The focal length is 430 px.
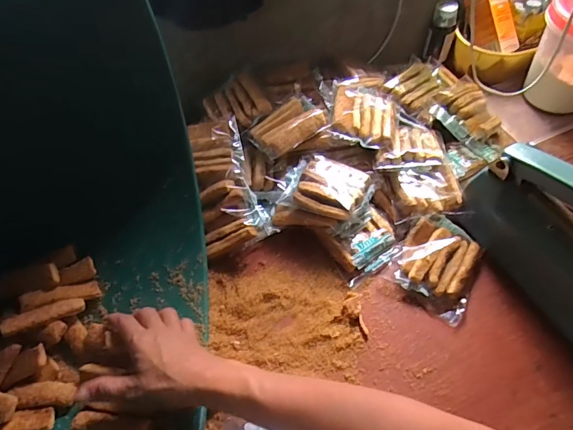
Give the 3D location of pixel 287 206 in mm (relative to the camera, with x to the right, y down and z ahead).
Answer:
(1, -11, 514)

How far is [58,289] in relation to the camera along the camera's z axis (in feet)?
1.499

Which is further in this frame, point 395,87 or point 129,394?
point 395,87

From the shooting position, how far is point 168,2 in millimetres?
502

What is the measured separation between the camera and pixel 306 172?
1.694 feet

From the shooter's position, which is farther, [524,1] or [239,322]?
[524,1]

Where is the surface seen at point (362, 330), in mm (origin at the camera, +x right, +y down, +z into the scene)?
(83, 125, 464)

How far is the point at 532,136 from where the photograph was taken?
0.615 m

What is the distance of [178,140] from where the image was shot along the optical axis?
47.8cm

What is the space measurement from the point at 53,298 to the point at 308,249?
28.7 cm

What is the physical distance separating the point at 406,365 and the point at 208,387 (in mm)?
215

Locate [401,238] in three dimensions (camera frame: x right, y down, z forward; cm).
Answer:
(13.9, 2.8, 51.6)

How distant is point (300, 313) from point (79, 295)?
0.791 ft

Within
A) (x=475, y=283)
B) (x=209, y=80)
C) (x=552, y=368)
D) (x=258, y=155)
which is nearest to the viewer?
(x=552, y=368)

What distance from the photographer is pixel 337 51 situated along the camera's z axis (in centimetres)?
67.4

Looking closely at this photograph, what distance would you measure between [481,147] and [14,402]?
60.5cm

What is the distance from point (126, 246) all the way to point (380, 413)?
33.7 centimetres

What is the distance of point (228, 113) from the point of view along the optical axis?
0.568m

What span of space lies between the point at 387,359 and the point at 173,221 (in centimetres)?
28.1

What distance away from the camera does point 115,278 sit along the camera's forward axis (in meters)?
0.481

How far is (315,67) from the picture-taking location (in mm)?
655

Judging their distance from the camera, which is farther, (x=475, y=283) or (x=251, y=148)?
(x=251, y=148)

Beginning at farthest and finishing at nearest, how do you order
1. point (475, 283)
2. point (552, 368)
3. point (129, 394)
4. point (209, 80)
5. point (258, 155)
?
point (209, 80) > point (258, 155) > point (475, 283) > point (552, 368) > point (129, 394)
